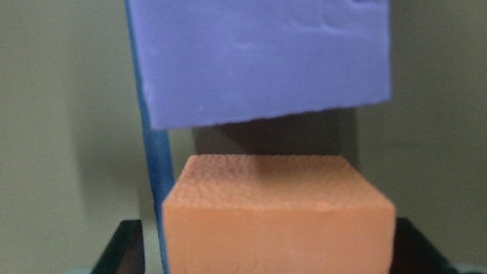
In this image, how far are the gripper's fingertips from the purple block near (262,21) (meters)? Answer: From the end effector fingertips to the purple block near (262,21) it is 0.092 meters.
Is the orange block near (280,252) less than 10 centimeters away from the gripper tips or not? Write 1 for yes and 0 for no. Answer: 1
